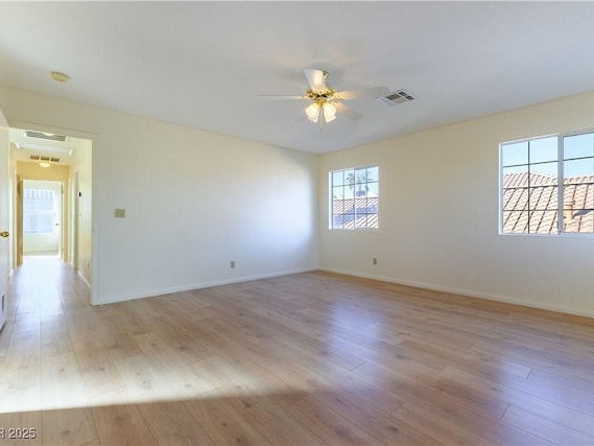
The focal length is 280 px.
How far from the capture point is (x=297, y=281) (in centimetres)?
515

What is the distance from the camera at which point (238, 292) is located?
4369 mm

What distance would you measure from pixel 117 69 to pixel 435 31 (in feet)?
9.47

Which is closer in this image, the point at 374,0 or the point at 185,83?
the point at 374,0

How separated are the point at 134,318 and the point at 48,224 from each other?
31.7 feet

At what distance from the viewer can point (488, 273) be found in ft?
12.7

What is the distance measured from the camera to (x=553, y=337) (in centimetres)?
255

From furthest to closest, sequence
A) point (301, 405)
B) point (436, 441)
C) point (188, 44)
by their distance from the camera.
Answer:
point (188, 44), point (301, 405), point (436, 441)

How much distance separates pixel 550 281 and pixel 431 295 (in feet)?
4.64

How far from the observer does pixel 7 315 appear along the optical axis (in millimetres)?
3401

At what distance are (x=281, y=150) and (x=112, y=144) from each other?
2.86m

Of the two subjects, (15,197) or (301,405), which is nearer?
(301,405)

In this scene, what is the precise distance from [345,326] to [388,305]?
0.98 metres

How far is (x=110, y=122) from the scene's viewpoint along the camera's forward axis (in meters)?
3.93

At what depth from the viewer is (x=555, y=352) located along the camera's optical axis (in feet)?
7.43

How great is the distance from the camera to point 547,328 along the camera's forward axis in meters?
2.77

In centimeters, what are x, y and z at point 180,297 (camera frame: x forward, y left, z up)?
(416, 167, -107)

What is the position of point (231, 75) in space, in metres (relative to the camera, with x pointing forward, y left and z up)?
(2.86, 0.65, 1.47)

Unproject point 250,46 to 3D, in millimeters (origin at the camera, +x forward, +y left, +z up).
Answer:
(2366, 382, 1462)

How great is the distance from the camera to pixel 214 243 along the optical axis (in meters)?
4.88

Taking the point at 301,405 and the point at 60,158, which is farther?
the point at 60,158

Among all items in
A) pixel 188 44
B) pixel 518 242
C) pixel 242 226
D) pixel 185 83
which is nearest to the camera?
pixel 188 44

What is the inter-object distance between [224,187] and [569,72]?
4.66 metres
